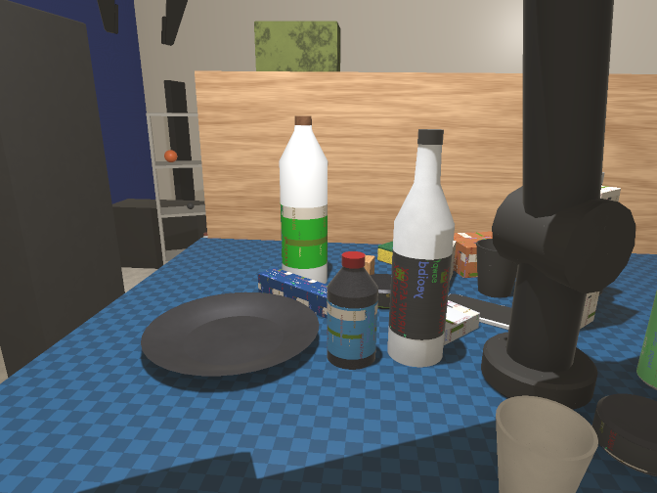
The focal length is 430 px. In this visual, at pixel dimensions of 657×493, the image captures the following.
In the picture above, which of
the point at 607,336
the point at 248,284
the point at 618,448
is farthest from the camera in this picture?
the point at 248,284

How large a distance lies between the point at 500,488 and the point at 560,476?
0.222ft

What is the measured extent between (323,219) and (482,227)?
527mm

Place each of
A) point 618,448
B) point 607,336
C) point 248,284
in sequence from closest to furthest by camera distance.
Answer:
point 618,448 < point 607,336 < point 248,284

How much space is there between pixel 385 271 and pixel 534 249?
46.2cm

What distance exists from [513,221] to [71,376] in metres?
0.568

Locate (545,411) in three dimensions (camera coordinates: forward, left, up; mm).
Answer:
(384, -194, -147)

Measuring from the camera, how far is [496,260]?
75.4 centimetres

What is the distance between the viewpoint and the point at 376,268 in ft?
3.037

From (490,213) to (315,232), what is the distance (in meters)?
0.550

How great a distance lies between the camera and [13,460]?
421 millimetres

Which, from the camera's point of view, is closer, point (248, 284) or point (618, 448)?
point (618, 448)

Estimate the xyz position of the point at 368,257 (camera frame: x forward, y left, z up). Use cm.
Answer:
(86.7, -7.9, -2.2)

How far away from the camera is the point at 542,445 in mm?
388

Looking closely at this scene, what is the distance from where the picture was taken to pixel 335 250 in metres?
1.040

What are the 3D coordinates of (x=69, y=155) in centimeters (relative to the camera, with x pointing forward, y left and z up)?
(148.7, 87.1, 30.8)

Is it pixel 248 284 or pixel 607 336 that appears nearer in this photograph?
pixel 607 336

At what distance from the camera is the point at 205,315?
0.693 meters

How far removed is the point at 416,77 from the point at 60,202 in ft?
3.922

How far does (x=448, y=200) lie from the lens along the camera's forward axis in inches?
43.85

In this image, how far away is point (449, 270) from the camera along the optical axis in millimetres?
547

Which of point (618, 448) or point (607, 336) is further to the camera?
point (607, 336)

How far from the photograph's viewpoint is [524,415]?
1.276 ft
